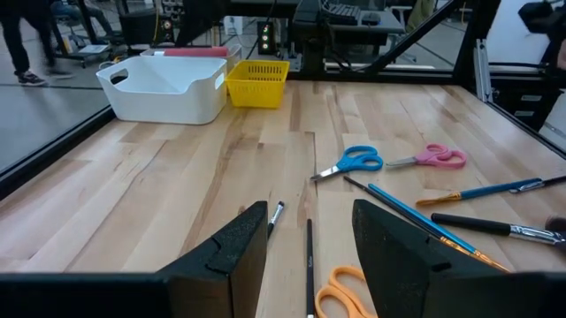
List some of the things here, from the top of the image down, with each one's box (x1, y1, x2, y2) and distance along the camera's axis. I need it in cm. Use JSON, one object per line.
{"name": "computer mouse", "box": [362, 12, 380, 26], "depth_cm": 111.9}
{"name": "white plastic bin", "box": [141, 44, 242, 72], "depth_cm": 61.0}
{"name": "white plastic bin", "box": [96, 57, 227, 125], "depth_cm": 60.3}
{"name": "yellow plastic basket", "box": [226, 60, 290, 109], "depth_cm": 53.4}
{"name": "pink scissors", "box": [386, 144, 467, 169], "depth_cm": 41.1}
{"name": "blue scissors", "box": [310, 146, 383, 181], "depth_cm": 40.5}
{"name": "black paintbrush", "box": [509, 176, 566, 193], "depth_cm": 36.5}
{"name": "blue paintbrush", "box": [417, 178, 542, 205], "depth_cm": 33.8}
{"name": "black paintbrush", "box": [431, 213, 566, 246], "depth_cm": 28.0}
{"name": "black paintbrush", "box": [306, 219, 315, 318], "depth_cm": 23.2}
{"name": "orange scissors", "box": [315, 266, 378, 318], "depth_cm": 22.6}

